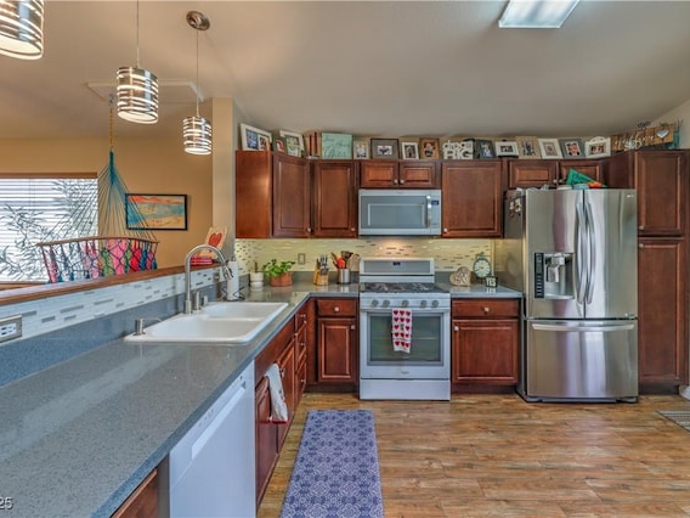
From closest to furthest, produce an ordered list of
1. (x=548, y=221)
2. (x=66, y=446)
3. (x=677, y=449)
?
(x=66, y=446), (x=677, y=449), (x=548, y=221)

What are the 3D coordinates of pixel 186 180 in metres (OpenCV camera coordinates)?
(-1.73, -0.85, 3.75)

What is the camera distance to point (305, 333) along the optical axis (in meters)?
2.88

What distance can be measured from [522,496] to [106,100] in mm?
3966

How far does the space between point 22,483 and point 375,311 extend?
2526mm

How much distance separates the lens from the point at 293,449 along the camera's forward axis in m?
2.20

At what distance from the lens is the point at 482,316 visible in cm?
304

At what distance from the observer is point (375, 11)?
1.93m

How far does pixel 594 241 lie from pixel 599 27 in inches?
60.0

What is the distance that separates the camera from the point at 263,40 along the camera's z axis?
83.8 inches

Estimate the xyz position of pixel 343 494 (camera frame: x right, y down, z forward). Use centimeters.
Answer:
(-1, 120, 179)

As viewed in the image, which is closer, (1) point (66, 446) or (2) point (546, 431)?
(1) point (66, 446)

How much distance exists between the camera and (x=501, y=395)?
10.1ft

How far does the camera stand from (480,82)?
2.62 meters

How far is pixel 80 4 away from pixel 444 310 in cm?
309

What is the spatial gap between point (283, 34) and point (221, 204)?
1401 mm

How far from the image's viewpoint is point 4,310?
1.01 meters

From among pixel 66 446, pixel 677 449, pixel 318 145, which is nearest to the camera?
pixel 66 446

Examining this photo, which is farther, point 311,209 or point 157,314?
point 311,209

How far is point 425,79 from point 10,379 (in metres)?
2.78

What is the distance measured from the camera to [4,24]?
858 mm

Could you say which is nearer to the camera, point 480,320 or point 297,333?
point 297,333

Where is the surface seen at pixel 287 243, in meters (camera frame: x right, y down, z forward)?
(-0.61, -0.16, 3.64)
